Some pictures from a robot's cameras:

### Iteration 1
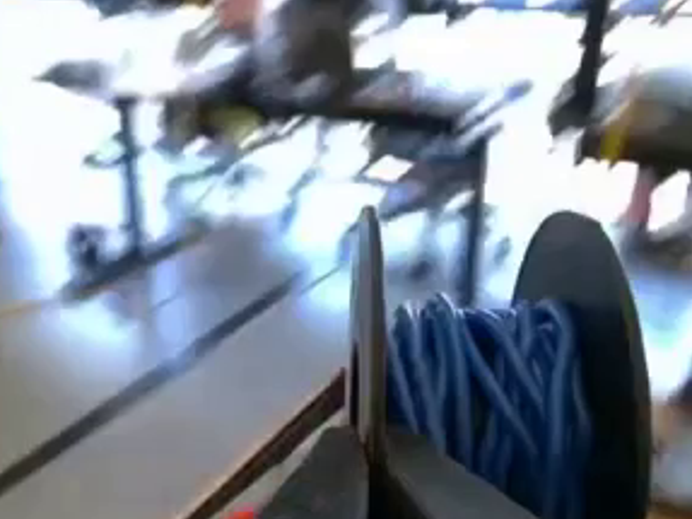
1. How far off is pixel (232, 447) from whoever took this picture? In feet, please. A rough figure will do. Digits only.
7
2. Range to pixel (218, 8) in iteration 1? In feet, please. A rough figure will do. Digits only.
11
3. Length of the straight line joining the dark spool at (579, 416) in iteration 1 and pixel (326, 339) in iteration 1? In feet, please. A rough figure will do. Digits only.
9

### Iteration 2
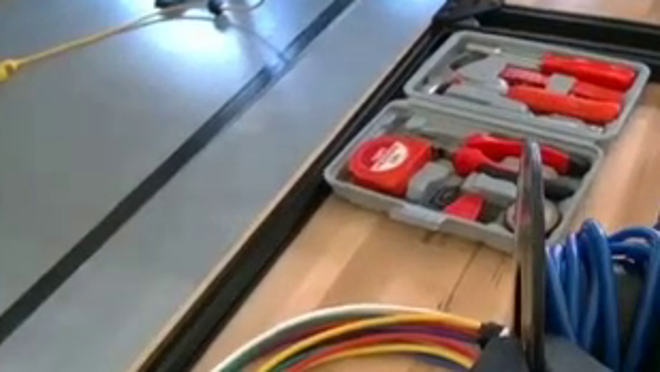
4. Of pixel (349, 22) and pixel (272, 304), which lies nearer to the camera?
pixel (272, 304)
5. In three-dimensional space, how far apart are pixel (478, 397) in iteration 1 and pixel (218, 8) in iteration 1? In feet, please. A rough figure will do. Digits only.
12

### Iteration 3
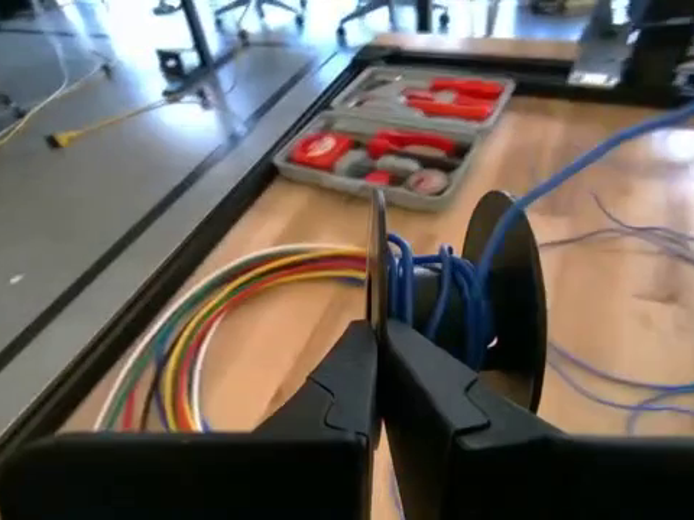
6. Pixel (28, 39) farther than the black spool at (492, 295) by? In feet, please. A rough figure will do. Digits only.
12
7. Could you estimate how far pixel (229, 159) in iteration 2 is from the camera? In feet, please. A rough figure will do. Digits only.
7
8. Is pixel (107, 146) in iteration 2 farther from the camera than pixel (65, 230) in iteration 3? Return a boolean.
true

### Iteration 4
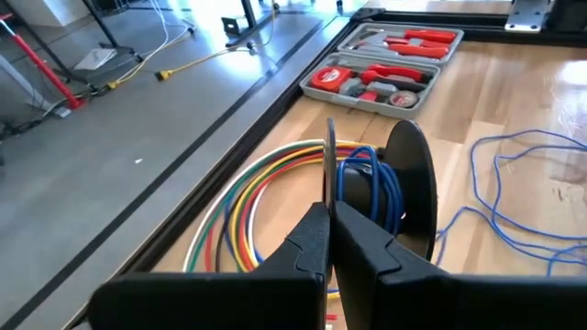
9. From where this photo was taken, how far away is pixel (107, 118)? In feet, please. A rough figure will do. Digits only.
8
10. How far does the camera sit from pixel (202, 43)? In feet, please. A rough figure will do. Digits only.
10

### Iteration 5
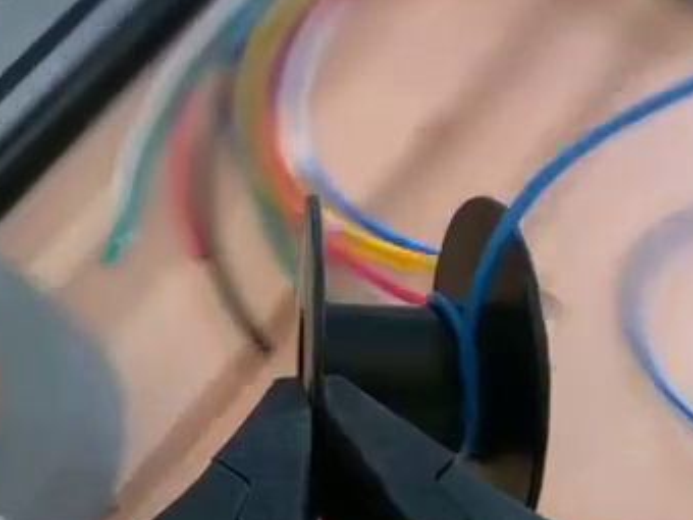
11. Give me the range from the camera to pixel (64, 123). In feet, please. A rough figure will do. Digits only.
1
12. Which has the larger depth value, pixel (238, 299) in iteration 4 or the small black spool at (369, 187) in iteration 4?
small black spool at (369, 187) in iteration 4

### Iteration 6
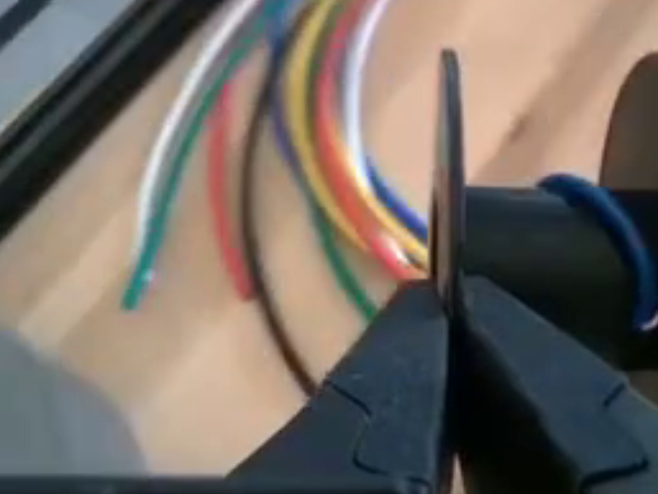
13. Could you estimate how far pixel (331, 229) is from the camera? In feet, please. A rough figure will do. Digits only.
1
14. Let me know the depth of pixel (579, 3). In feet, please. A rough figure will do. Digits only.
1
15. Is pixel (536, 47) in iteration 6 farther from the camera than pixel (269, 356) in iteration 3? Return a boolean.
false
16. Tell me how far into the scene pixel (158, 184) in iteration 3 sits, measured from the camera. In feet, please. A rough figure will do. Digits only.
7
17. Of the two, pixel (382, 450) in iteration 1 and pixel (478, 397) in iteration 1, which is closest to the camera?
pixel (382, 450) in iteration 1
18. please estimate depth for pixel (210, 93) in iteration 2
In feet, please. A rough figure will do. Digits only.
8
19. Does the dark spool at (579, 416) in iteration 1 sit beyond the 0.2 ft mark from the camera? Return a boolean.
true
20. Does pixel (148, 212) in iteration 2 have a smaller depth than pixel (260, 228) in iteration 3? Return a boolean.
false
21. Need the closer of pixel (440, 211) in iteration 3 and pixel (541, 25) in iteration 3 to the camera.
pixel (440, 211) in iteration 3
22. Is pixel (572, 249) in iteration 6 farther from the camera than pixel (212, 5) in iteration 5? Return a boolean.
false
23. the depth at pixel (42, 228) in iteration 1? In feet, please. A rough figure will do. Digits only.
12
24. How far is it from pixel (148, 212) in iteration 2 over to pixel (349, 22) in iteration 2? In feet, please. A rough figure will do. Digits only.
4
